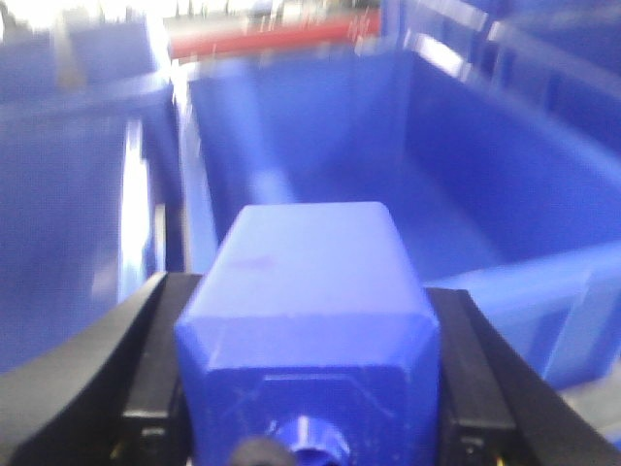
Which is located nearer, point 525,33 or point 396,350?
point 396,350

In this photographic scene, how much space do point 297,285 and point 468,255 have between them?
1.723 feet

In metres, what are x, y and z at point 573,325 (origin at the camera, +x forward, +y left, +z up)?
(0.352, -0.198, -0.083)

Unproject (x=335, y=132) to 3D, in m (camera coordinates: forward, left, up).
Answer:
(0.720, -0.052, 0.119)

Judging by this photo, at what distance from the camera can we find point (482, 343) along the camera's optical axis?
0.295 feet

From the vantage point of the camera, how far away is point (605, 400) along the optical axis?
1.346 feet

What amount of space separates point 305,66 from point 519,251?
0.362 m

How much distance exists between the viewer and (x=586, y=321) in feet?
1.161

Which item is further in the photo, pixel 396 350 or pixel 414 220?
pixel 414 220

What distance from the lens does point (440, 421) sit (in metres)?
0.077

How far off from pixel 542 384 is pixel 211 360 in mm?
53

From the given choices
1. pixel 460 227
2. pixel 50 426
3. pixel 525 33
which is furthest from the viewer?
pixel 525 33

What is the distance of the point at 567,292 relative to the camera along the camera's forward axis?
11.97 inches

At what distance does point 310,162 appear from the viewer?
28.95 inches

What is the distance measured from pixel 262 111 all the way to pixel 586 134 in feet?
1.330

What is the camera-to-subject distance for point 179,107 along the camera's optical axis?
0.567m

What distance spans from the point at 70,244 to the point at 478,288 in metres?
0.465

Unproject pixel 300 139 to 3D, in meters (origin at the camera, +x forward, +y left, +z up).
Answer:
(0.711, 0.000, 0.108)

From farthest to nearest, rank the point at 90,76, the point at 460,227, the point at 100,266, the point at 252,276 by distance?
the point at 90,76, the point at 460,227, the point at 100,266, the point at 252,276

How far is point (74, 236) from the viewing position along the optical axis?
564mm

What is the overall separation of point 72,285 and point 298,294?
0.541 metres

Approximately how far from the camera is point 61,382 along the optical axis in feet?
0.231

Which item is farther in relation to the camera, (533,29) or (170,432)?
(533,29)
